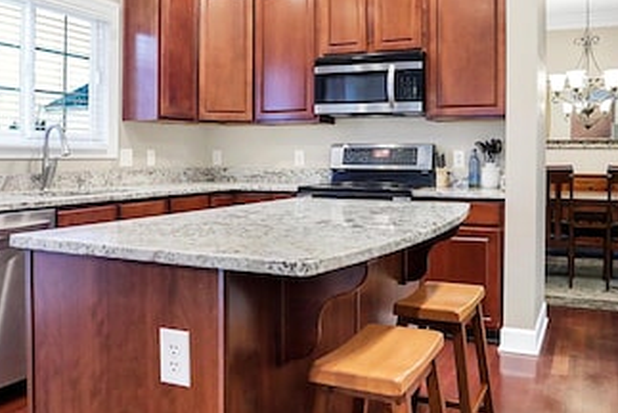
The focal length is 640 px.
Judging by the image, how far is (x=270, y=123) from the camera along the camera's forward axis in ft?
16.3

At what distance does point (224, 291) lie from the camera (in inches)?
56.5

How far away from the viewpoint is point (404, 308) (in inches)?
89.9

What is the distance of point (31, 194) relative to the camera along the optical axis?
134 inches

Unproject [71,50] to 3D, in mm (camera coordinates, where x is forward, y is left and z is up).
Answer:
(4065, 1555, 1022)

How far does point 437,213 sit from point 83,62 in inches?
112

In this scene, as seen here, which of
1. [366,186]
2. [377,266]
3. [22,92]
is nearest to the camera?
[377,266]

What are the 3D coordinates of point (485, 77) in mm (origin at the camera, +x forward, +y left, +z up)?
(4153, -1126, 839)

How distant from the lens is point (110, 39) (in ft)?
14.1

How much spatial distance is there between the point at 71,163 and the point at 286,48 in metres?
1.79

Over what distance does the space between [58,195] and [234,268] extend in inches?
87.4

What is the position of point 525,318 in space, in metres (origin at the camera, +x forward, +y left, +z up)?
(3.82, -1.23, -0.63)

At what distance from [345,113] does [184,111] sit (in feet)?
3.83

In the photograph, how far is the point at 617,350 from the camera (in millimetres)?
3830

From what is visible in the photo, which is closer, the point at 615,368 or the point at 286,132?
the point at 615,368

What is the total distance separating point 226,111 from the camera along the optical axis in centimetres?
484

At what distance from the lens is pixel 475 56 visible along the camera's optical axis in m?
4.17

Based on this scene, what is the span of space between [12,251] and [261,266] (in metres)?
1.98

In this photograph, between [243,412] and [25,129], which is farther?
[25,129]

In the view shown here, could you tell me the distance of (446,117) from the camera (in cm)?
438

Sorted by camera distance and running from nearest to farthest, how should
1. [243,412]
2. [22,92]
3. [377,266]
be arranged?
[243,412] < [377,266] < [22,92]

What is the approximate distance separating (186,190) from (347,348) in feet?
8.71

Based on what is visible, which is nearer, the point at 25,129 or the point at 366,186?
the point at 25,129
